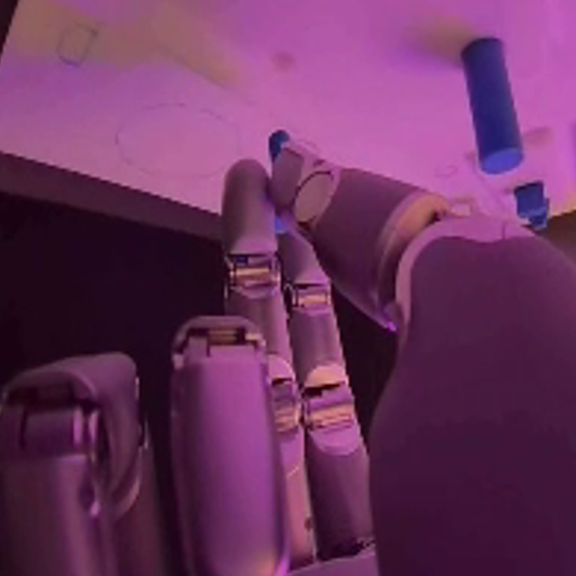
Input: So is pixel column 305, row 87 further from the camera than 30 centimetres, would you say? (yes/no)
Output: no
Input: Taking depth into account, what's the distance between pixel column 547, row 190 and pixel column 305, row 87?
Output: The distance is about 20.0 centimetres.
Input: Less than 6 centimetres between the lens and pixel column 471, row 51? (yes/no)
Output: no
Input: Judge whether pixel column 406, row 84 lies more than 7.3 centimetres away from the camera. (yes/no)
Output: yes
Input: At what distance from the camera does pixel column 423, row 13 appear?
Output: I'd estimate 12.6 centimetres.
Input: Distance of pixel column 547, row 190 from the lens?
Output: The depth is 24.7 centimetres.
